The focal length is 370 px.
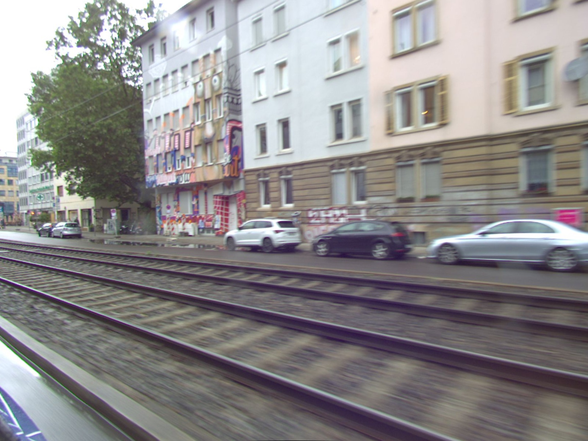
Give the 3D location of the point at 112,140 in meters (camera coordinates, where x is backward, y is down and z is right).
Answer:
(-34.36, -7.25, -17.02)

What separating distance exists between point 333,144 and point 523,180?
338 inches

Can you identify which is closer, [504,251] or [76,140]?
[504,251]

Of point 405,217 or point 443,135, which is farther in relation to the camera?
point 405,217

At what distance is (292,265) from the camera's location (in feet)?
38.3

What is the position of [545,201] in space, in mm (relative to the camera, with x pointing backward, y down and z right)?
(-13267, -684, 9116)

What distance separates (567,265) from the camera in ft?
31.7

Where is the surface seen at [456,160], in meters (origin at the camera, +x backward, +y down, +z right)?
(-15.04, -2.40, 6.67)

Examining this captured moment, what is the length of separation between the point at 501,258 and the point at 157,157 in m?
29.7

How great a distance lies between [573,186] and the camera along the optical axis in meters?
12.7

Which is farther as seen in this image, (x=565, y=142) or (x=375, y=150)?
(x=375, y=150)

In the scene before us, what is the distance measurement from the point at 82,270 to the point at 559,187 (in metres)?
16.4

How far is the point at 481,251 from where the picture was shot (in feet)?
36.0

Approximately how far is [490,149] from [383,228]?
5441mm

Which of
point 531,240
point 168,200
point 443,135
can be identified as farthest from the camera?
point 168,200

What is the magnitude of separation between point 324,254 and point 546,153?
9013 mm

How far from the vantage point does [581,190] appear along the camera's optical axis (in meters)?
12.6

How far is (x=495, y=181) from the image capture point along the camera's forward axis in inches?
563

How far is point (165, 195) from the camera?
3402 centimetres

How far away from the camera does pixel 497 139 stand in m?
14.2

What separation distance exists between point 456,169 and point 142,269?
12.4m

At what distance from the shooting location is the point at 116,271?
11.3m

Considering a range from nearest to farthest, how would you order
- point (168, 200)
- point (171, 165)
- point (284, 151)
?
point (284, 151) < point (171, 165) < point (168, 200)
